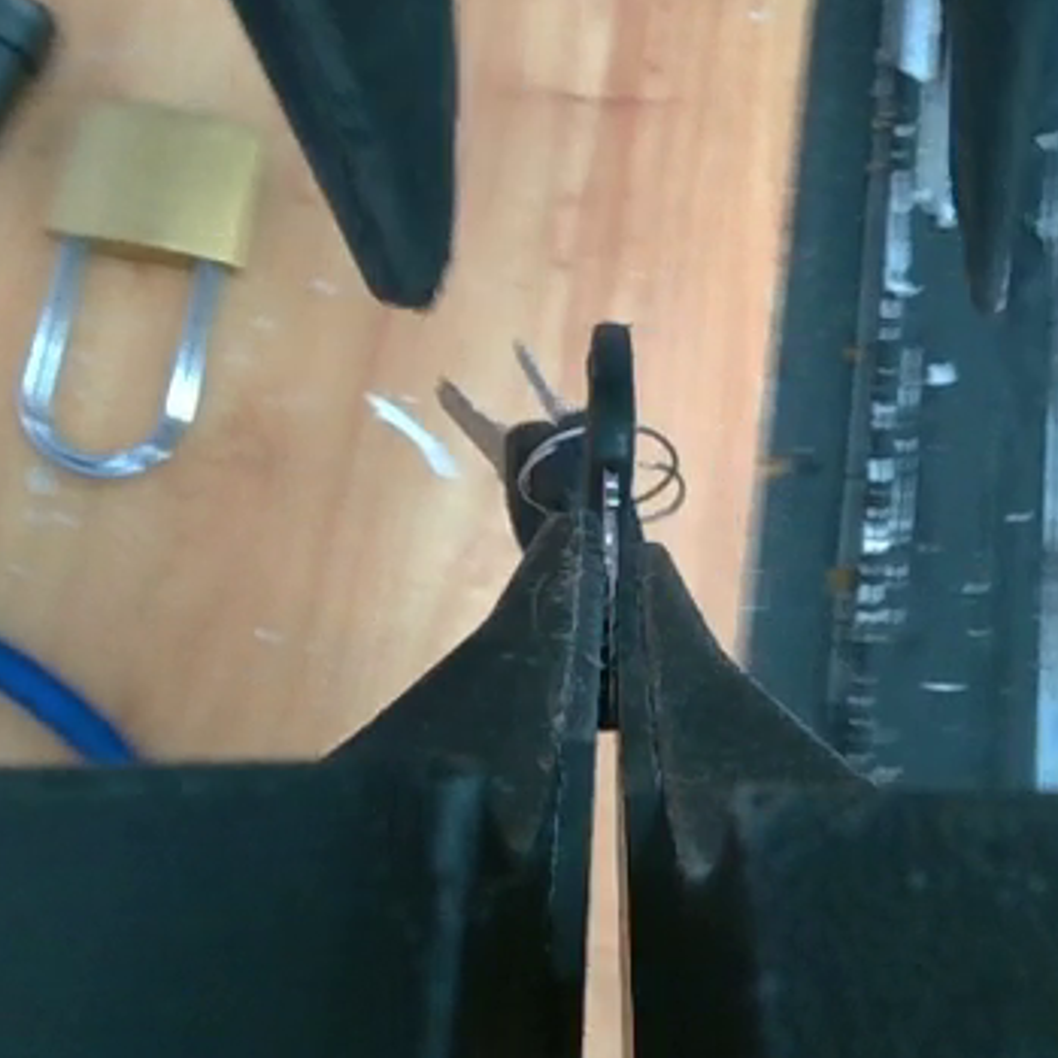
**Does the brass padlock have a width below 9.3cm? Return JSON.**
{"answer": true}

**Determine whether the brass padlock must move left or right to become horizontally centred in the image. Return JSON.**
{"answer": "right"}

